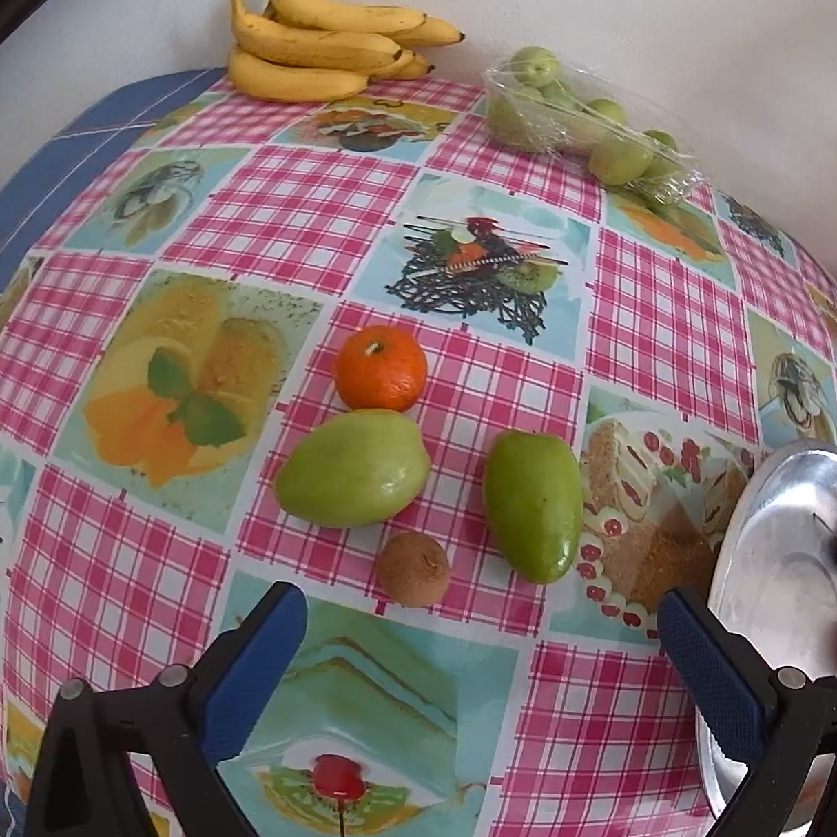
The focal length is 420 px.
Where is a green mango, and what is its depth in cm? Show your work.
Pixel: (358, 469)
Endpoints: (330, 418), (370, 523)
Apparent size = sqrt((370 - 330)^2 + (523 - 418)^2) = 112 px
True size ≈ 3.7 cm
Distance from the camera = focal length * true size / apparent size = 420 * 3.7 / 112 = 13.9 cm
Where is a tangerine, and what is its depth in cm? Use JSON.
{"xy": [381, 370], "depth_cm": 14.7}
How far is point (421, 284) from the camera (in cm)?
19.8
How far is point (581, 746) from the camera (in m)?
0.143
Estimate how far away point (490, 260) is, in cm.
21.3
